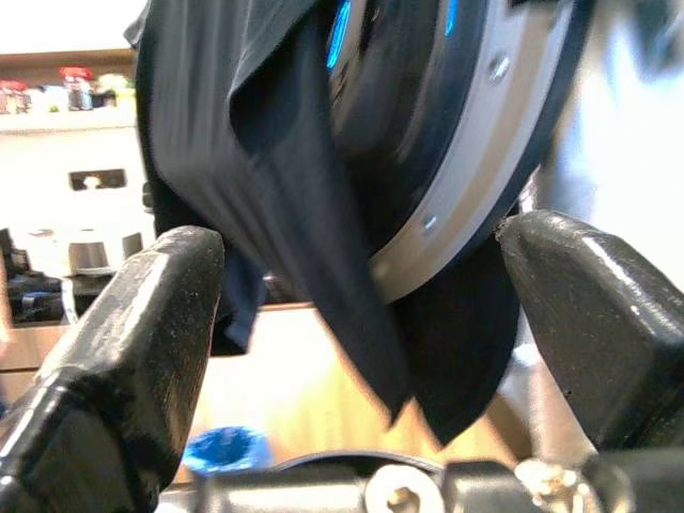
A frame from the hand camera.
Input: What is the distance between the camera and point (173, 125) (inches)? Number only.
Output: 14.3
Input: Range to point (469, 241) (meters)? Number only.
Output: 0.239
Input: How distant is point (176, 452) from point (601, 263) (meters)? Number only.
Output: 0.076
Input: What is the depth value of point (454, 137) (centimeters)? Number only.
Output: 22.7
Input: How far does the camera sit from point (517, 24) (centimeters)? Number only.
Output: 18.9
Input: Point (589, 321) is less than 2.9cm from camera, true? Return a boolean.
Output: false
